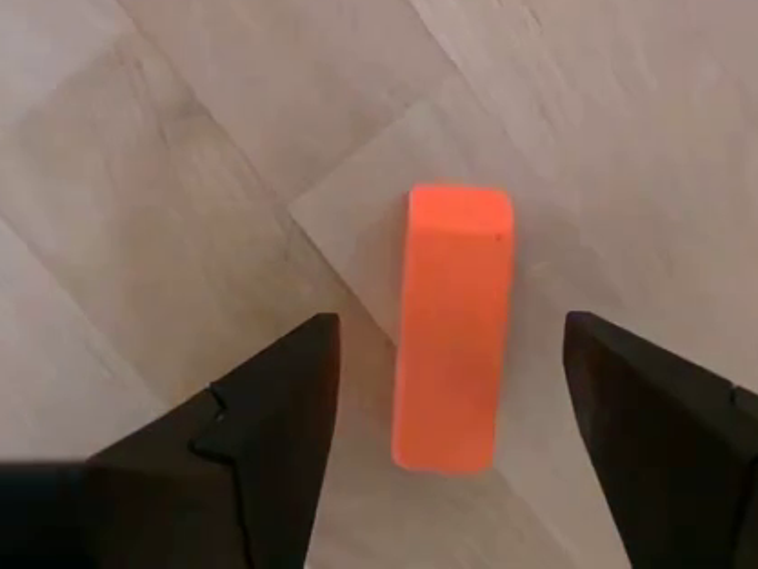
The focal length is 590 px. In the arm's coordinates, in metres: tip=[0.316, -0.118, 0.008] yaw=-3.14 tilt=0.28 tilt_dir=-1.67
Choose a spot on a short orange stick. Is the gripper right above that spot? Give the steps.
Short orange stick: at (455, 328)
Going straight down, the gripper lands at: (455, 332)
Error right in the picture ≈ 0.000 m
Error up in the picture ≈ 0.001 m
Picture right, in the arm's axes = (cos(yaw), sin(yaw)) = (cos(-3.14), sin(-3.14)) = (-1.000, -0.002)
Picture up, in the arm's axes = (-sin(yaw), cos(yaw)) = (0.002, -1.000)
Move = error right × picture right + error up × picture up = 0.000 × (-1.000, -0.002) + 0.001 × (0.002, -1.000) = (0.000, -0.001) m
Target = tip + move = (0.316, -0.118) + (0.000, -0.001) = (0.316, -0.119) m
Length of the move = √(0.000² + (-0.001)²) = 0.001 m
Lined up (within 0.02 m)? 0.001 < 0.02, so yes
